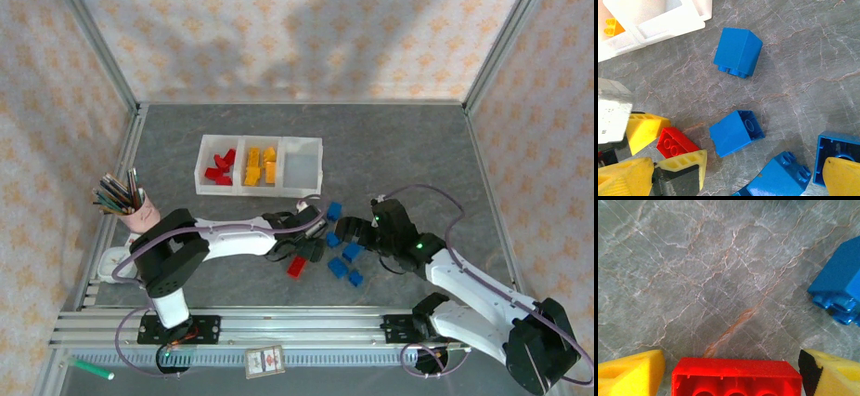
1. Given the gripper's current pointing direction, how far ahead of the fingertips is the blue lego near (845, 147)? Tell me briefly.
2.2 cm ahead.
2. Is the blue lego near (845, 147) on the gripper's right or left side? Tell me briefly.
Right!
